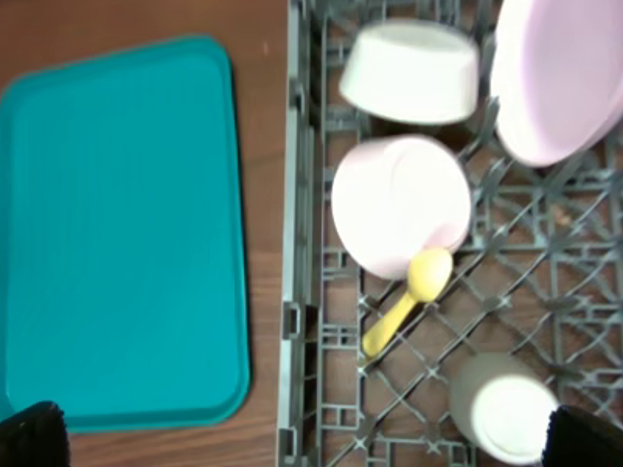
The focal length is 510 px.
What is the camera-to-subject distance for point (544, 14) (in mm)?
407

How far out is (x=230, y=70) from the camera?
1.801 feet

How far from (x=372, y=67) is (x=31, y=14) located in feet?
1.642

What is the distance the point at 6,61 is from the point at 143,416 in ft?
1.580

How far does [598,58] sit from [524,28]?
101mm

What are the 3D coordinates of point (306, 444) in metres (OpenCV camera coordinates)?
(-0.004, 0.178, 0.418)

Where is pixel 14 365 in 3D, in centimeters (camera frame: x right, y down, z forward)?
(-32.9, 14.6, 54.6)

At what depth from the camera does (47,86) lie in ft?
2.008

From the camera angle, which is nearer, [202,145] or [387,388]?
[387,388]

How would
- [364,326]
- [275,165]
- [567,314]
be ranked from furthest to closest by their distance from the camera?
[275,165]
[364,326]
[567,314]

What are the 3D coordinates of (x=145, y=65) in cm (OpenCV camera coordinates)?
(-19.3, -19.4, 58.6)

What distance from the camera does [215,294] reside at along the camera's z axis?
0.510 m

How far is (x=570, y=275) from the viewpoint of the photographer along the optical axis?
16.99 inches

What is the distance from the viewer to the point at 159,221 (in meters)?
0.541

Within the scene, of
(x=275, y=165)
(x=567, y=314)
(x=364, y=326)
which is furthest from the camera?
(x=275, y=165)

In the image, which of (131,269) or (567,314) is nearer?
(567,314)

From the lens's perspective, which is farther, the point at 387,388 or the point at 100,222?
the point at 100,222

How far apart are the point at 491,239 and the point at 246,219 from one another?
0.239 m

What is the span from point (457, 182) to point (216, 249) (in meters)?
0.250

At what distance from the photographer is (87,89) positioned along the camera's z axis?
0.598 meters

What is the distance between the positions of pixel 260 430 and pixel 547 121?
0.368 metres

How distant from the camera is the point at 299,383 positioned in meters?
0.396

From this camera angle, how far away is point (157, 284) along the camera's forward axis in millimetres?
527
